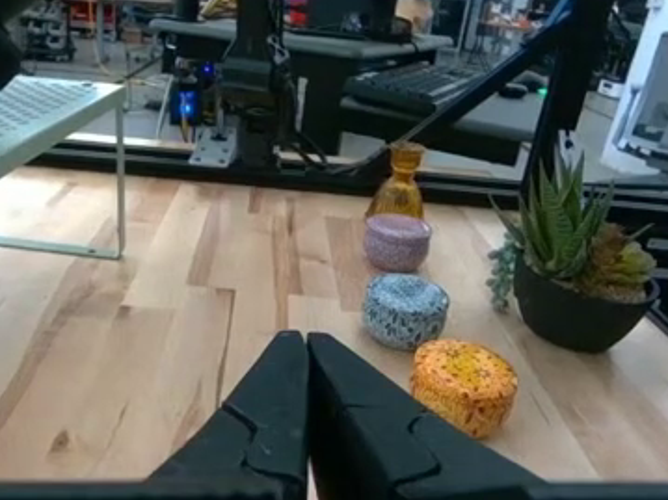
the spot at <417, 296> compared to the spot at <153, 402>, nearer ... the spot at <153, 402>
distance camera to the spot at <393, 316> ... 47 centimetres
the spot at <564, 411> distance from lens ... 43 centimetres
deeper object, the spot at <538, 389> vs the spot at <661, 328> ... the spot at <661, 328>
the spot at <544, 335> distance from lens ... 50 centimetres
